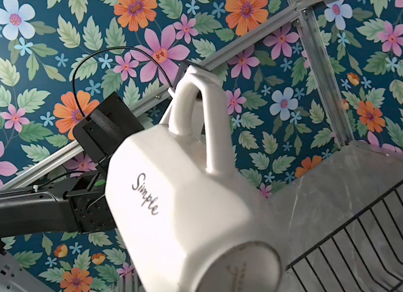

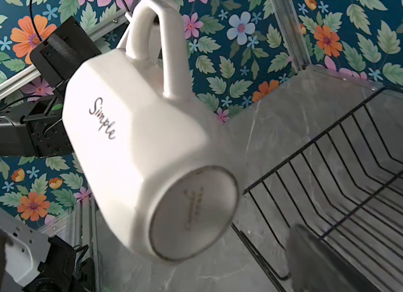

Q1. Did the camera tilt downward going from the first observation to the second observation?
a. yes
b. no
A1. a

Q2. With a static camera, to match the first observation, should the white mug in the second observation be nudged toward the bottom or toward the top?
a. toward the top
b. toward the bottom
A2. b

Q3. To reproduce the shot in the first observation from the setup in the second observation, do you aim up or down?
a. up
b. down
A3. a

